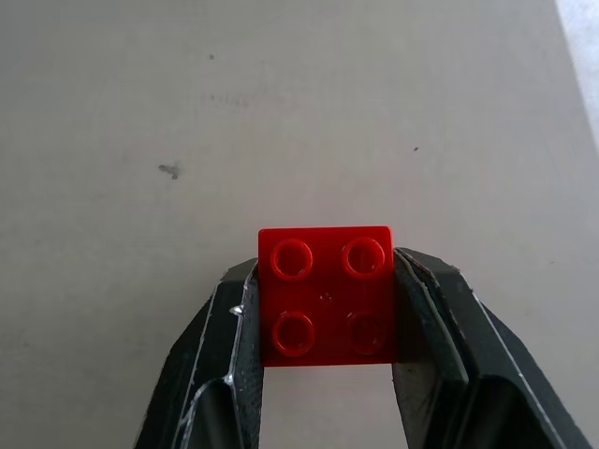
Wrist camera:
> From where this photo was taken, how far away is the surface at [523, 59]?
0.160 metres
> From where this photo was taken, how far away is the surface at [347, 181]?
0.136 metres
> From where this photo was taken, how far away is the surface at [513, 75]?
0.157 metres
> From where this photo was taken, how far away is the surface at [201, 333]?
0.065 metres
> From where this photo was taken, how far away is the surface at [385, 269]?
0.082 metres
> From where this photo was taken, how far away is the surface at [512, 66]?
0.158 metres
